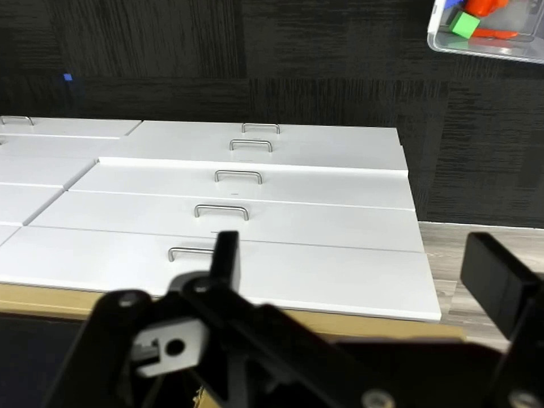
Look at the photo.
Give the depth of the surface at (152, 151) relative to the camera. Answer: 110.2 cm
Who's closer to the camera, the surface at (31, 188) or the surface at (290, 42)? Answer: The surface at (31, 188)
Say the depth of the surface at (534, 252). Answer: 145.4 cm
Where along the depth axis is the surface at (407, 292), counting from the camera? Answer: 63.0 cm
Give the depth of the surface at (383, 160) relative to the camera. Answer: 101.5 cm
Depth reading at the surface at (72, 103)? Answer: 143.8 cm
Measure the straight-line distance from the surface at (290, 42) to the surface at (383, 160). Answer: 47.5 cm
